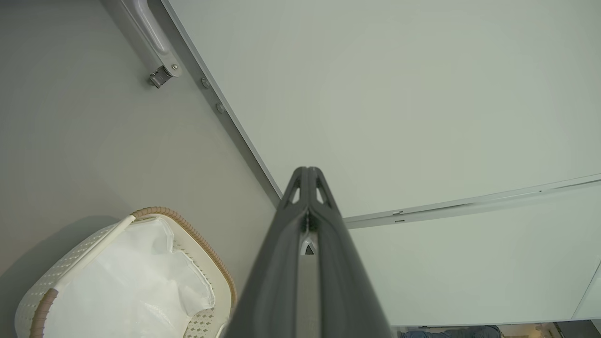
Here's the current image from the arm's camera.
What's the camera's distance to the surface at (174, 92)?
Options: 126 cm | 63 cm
63 cm

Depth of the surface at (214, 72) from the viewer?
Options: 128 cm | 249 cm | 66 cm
66 cm

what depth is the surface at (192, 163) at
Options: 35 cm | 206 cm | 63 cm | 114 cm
63 cm

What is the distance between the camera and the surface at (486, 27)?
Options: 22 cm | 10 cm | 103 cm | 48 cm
48 cm

